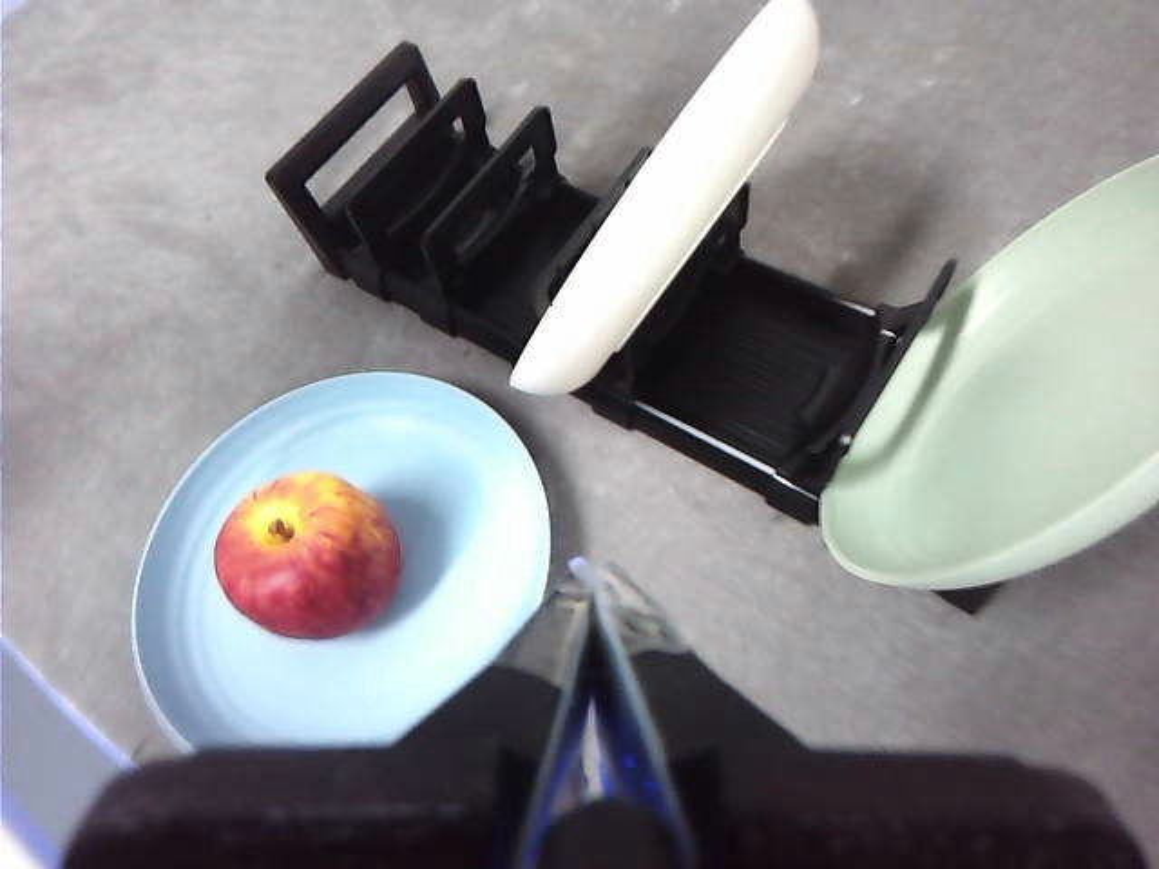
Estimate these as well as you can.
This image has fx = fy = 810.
The apple at (308, 556) is roughly 3.0in across.
Given the blue plate at (417, 442) and the pale green plate at (1004, 451), the farther one from the lens is the blue plate.
